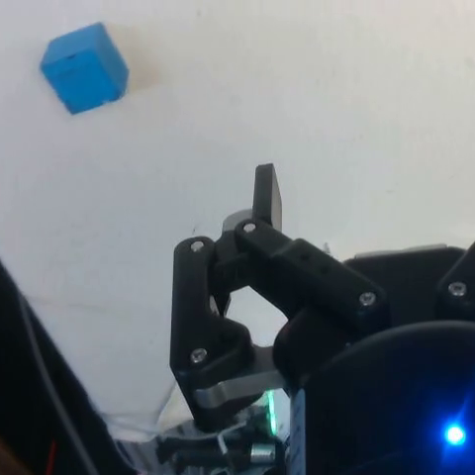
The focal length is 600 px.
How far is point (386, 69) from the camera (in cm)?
57.9
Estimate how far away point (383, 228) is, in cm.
72.0
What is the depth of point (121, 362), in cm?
85.3
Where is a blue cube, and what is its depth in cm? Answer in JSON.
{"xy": [84, 67], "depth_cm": 50.0}
